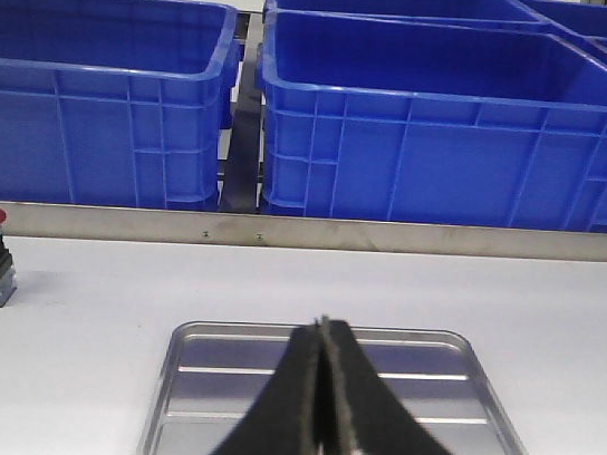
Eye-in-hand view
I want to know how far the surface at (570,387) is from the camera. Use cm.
42.4 centimeters
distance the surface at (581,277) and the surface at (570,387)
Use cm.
20.0 centimeters
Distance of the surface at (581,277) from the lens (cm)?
58.8 centimeters
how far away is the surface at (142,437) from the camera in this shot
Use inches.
13.6 inches
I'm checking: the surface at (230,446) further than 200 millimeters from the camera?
no
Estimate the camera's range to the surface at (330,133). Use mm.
545 millimeters
